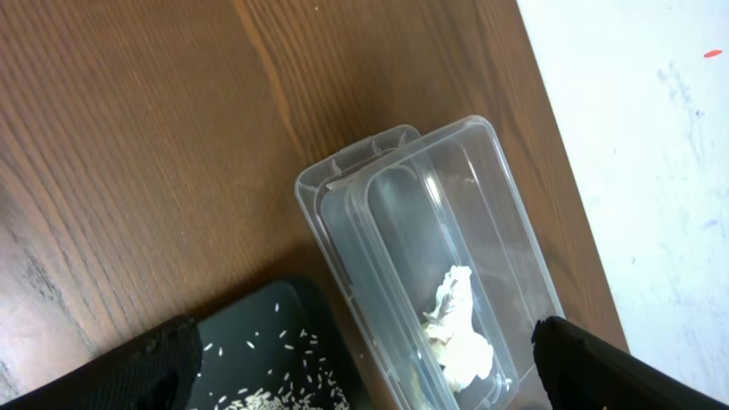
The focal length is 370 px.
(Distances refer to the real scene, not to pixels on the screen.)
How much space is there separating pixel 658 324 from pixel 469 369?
1.089 feet

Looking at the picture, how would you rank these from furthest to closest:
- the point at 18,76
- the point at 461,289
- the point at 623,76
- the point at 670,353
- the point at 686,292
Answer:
1. the point at 670,353
2. the point at 686,292
3. the point at 623,76
4. the point at 461,289
5. the point at 18,76

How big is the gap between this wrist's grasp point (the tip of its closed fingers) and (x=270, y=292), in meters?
0.223

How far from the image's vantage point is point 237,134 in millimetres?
300

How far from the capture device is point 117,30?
0.861ft

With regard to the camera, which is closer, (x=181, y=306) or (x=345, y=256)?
(x=181, y=306)

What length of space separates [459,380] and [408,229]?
0.156 metres

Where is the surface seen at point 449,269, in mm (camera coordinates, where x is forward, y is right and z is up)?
(385, 85, -65)

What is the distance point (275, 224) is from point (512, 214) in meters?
0.201

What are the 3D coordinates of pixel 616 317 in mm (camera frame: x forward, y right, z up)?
(540, 368, -163)

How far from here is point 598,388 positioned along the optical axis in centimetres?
7.0

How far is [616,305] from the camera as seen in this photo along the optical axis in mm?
541

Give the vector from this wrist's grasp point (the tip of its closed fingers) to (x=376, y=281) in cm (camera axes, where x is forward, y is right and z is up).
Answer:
(18.8, 0.8, -2.4)

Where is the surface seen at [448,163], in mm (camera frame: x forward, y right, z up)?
(340, 74, 40)

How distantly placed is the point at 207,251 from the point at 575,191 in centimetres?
47.4

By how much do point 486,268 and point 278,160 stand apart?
23.2cm

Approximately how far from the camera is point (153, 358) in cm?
7.6

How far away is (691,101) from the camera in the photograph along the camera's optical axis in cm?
37.7

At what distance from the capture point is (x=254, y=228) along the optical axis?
302mm

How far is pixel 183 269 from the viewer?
275 millimetres

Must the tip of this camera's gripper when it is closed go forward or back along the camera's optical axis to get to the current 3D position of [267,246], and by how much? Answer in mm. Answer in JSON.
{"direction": "forward", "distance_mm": 211}

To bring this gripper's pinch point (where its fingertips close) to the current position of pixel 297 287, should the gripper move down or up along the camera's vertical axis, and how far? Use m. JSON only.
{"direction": "down", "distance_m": 0.035}

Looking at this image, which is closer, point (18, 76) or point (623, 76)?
point (18, 76)

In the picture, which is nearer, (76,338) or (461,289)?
(76,338)

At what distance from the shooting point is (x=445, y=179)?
359mm

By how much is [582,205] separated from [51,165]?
1.907ft

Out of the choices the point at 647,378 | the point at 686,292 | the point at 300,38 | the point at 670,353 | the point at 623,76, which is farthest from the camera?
the point at 670,353
